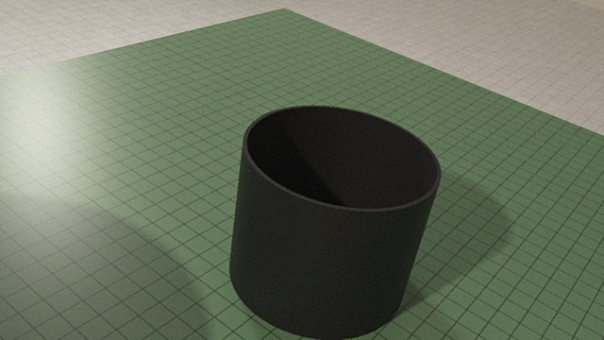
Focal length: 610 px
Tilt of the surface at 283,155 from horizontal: 90 deg
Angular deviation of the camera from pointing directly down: 58 deg
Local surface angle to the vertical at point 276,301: 0 deg
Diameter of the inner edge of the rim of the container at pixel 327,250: 3.0 in
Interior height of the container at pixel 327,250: 2.4 in
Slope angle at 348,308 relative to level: 90 deg
